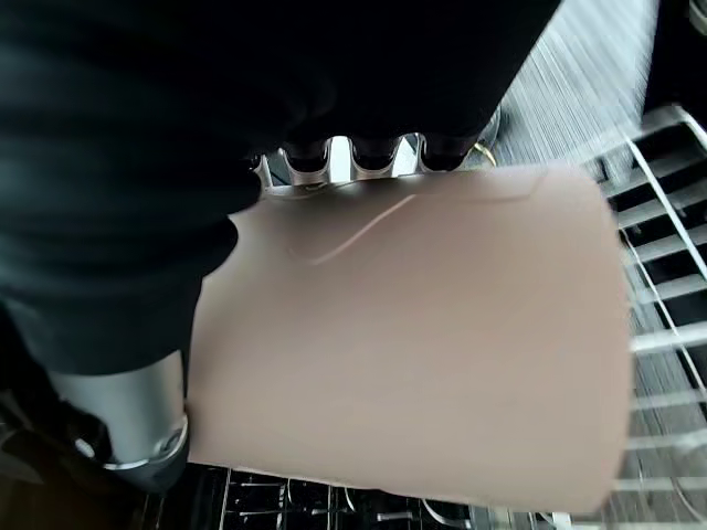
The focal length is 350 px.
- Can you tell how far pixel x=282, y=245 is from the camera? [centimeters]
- 9.8 cm
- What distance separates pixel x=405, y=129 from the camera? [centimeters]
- 8.4 cm
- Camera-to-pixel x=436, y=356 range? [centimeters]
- 8.3 cm
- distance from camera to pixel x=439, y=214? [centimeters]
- 9.2 cm
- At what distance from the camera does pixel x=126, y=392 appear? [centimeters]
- 7.1 cm
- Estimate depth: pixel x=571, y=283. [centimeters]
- 8.0 cm
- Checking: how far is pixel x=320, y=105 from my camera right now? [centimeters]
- 6.7 cm
